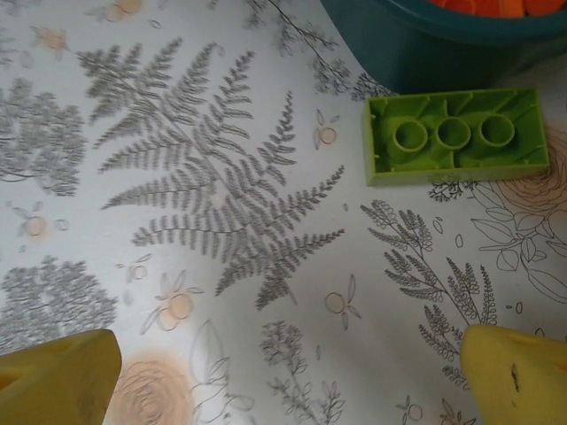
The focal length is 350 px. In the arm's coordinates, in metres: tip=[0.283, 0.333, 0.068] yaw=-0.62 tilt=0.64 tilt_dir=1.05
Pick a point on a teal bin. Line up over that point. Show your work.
Teal bin: at (416, 46)
Going straight down, the gripper lands at: (298, 321)
Gap right in the image: about 0.043 m
Gap up in the image: about 0.092 m
Image right, in the arm's axes = (cos(yaw), sin(yaw)) = (cos(-0.62), sin(-0.62)) = (0.814, -0.581)
Image up, in the arm's axes = (-sin(yaw), cos(yaw)) = (0.581, 0.814)
Move = gap right * image right + gap up * image up = 0.043 * (0.814, -0.581) + 0.092 * (0.581, 0.814) = (0.088, 0.050) m
New position = tip + move = (0.283, 0.333) + (0.088, 0.050) = (0.371, 0.383) m
Length of the move = sqrt(0.088^2 + 0.050^2) = 0.101 m
Lined up already (within 0.02 m)? 0.101 >= 0.02, so no
